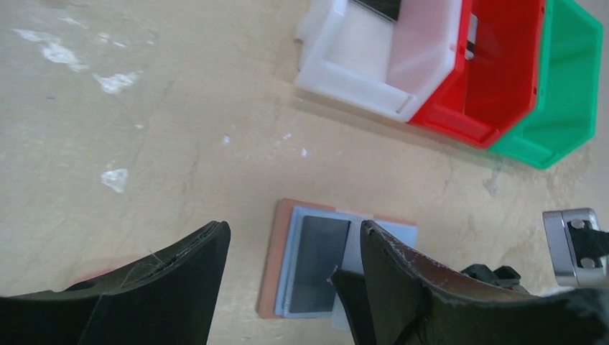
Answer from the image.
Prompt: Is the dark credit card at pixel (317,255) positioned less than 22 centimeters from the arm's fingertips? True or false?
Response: true

